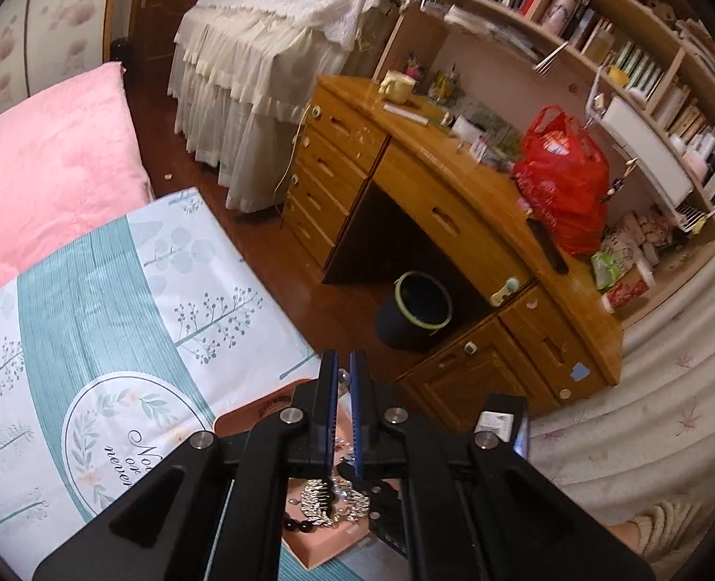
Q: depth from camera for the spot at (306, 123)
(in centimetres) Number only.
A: 86.8
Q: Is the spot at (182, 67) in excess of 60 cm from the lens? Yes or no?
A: yes
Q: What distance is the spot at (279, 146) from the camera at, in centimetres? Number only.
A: 101.1
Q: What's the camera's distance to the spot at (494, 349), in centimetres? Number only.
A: 72.2
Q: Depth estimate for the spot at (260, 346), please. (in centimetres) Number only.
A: 33.3
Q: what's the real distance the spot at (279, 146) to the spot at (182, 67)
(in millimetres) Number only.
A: 1270
